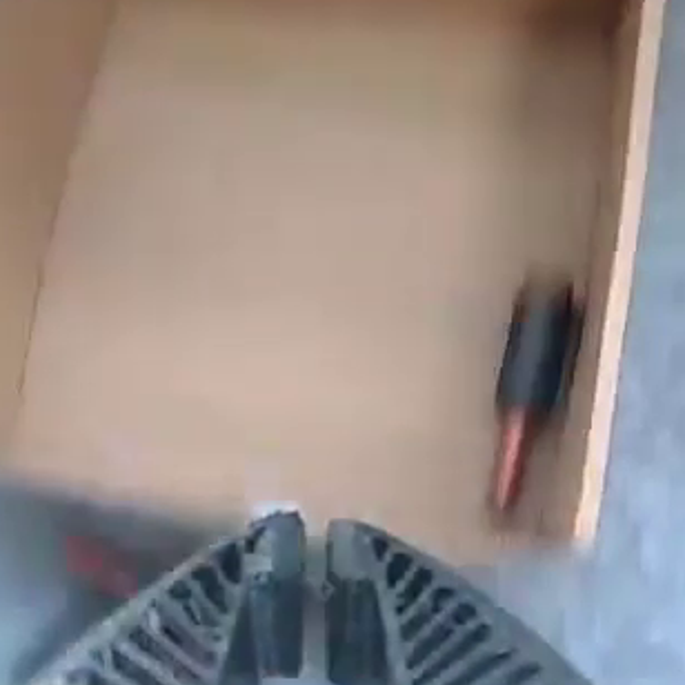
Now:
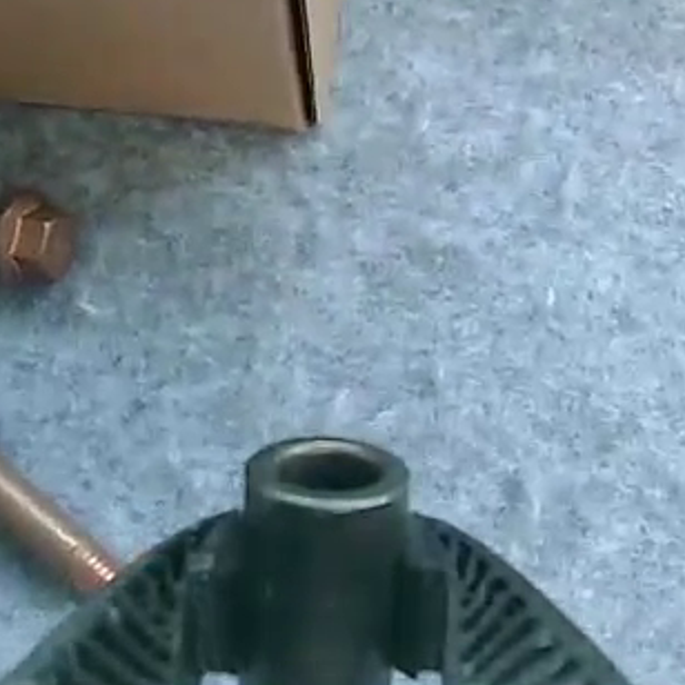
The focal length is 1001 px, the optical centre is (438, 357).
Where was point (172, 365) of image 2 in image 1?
out of view
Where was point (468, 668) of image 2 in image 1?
on the gripper
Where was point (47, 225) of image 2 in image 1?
hidden
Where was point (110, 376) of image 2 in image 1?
out of view
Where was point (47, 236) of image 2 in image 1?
hidden
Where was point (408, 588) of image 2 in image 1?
on the gripper
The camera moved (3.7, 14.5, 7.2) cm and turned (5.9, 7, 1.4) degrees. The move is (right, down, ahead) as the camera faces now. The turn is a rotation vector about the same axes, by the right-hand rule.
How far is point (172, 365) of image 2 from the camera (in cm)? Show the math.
Match in image 1: out of view, so can't triangulate
Depth ≈ 21.1 cm
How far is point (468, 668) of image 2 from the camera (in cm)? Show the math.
Match in image 1: it moves with the camera, so can't triangulate
Depth ≈ 9.8 cm
